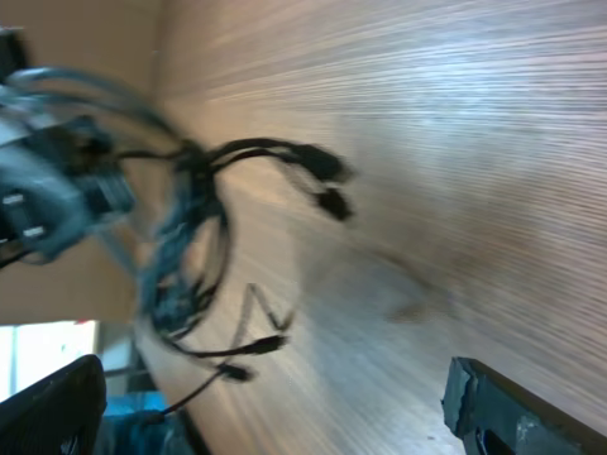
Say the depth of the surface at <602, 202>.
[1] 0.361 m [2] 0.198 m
2
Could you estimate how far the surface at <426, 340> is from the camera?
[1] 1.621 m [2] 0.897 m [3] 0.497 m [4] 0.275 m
4
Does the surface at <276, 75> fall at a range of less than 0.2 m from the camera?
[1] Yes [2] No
2
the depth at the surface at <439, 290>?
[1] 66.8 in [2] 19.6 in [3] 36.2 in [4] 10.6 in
4
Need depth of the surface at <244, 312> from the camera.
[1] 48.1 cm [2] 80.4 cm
1
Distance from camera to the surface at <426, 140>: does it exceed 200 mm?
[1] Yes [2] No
1
